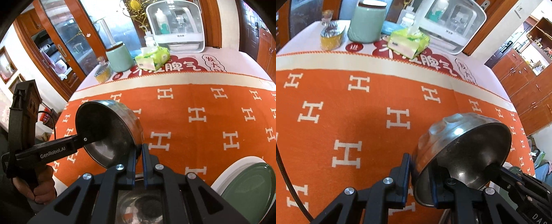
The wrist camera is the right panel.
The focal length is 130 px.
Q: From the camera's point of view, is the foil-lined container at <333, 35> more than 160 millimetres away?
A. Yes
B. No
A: A.
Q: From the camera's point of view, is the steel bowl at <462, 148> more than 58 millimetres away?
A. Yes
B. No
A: A.
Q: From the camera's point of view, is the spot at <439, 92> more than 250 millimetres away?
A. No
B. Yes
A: B.
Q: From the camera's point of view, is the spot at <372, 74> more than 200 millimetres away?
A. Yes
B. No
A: A.
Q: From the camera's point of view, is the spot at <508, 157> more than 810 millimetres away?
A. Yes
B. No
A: B.
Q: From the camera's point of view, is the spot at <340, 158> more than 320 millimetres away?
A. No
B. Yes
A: A.
